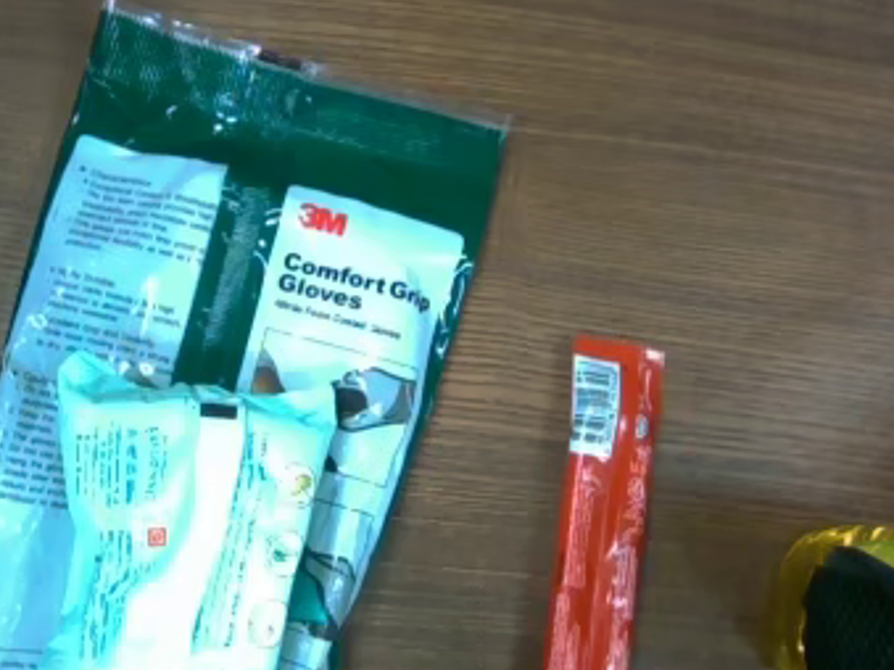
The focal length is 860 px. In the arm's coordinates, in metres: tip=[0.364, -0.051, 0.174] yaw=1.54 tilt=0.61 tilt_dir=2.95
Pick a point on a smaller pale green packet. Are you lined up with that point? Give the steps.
Smaller pale green packet: pixel (191, 457)
Spot straight below the gripper: (299, 494)
Offset right in the image ≈ -0.030 m
Offset up in the image ≈ 0.010 m
Image right, in the arm's axes = (cos(yaw), sin(yaw)) = (cos(1.54), sin(1.54)) = (0.031, 1.000)
Image up, in the arm's axes = (-sin(yaw), cos(yaw)) = (-1.000, 0.031)
Move = offset right × image right + offset up × image up = -0.030 × (0.031, 1.000) + 0.010 × (-1.000, 0.031) = (-0.011, -0.030) m
Goal = tip + move = (0.364, -0.051) + (-0.011, -0.030) = (0.353, -0.081) m
Length of the move = √((-0.011)² + (-0.030)²) = 0.032 m
Lined up (within 0.02 m)? 0.032 ≥ 0.02, so no
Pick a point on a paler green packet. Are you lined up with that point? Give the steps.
Paler green packet: pixel (262, 228)
Spot straight below the gripper: (299, 494)
Offset right in the image ≈ -0.013 m
Offset up in the image ≈ 0.082 m
Image right, in the arm's axes = (cos(yaw), sin(yaw)) = (cos(1.54), sin(1.54)) = (0.031, 1.000)
Image up, in the arm's axes = (-sin(yaw), cos(yaw)) = (-1.000, 0.031)
Move = offset right × image right + offset up × image up = -0.013 × (0.031, 1.000) + 0.082 × (-1.000, 0.031) = (-0.082, -0.010) m
Goal = tip + move = (0.364, -0.051) + (-0.082, -0.010) = (0.282, -0.061) m
Length of the move = √((-0.082)² + (-0.010)²) = 0.083 m
Lined up (within 0.02 m)? 0.083 ≥ 0.02, so no
